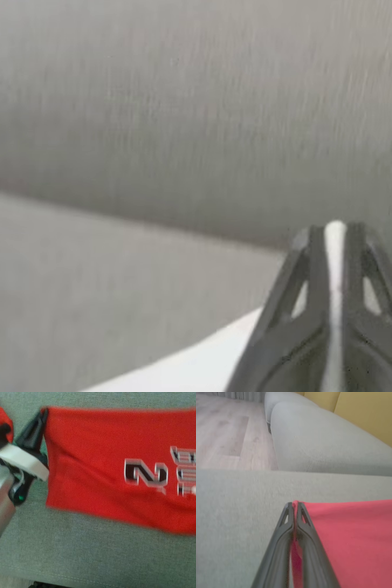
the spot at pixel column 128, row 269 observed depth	0.209 metres.
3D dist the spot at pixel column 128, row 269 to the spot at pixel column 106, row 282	0.009 metres.
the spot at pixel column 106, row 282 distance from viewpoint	0.204 metres.
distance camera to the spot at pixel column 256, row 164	0.308 metres.
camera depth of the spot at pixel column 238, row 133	0.309 metres.
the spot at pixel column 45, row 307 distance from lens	0.196 metres.
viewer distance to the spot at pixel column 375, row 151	0.288 metres.
